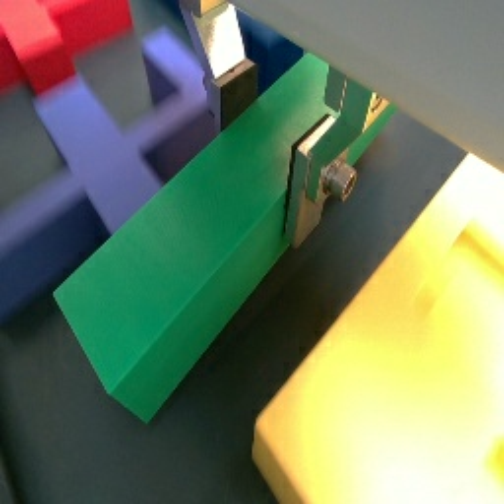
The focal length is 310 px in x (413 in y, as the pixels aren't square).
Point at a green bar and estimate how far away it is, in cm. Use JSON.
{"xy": [197, 262], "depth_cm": 10.8}
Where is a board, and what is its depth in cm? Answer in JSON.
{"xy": [400, 375], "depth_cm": 9.2}
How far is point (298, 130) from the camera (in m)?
0.133
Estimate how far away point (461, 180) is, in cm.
12.7
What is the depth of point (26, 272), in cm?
15.3
